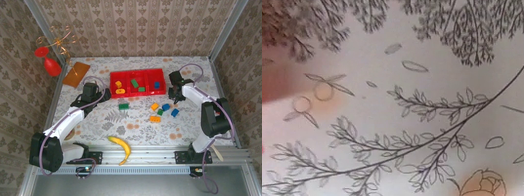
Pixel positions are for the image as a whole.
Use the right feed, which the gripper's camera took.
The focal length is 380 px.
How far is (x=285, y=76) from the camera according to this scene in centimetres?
14.4

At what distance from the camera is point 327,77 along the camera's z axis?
14.2cm

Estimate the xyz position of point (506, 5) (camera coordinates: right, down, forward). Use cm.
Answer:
(3.9, -3.2, 13.3)

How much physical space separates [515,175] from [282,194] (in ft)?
0.28

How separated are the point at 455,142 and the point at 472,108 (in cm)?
1.4

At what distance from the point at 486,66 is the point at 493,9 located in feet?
0.07

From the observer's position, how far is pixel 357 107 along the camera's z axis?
141 mm

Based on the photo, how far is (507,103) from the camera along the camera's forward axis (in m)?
0.13

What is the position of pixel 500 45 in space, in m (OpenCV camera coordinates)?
(0.037, -0.019, 0.133)

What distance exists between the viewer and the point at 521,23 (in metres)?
0.13

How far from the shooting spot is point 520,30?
0.433 feet

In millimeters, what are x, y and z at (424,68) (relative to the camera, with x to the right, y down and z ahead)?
(11, -10, 137)

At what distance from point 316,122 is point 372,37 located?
0.04 metres

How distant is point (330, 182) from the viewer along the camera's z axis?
0.14m

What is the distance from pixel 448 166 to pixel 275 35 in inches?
2.97

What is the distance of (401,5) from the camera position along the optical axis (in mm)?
138

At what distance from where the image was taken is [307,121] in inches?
5.64

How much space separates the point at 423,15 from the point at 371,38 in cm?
2.0
